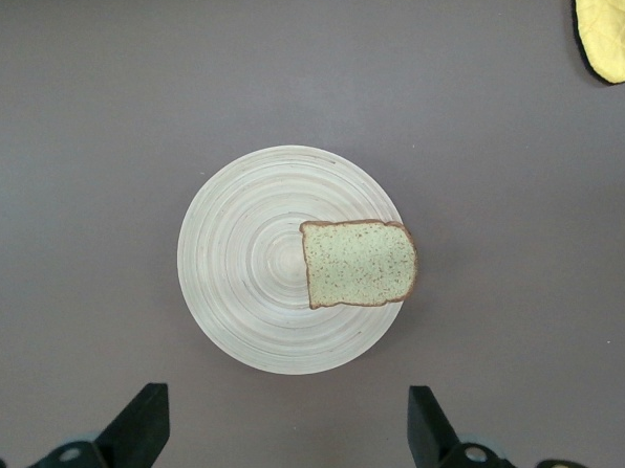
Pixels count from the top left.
<question>Please report the distance between the lens and the point at 507,130. Use cm.</question>
<answer>Approx. 52.0 cm.</answer>
<question>From this vantage point, how far off is the point at 262,428 (cm)?</question>
<answer>Approx. 59.1 cm.</answer>
<question>Tell me how far into the scene the point at 66,38 sits, measured from the camera. Use cm.</question>
<answer>Approx. 52.8 cm.</answer>
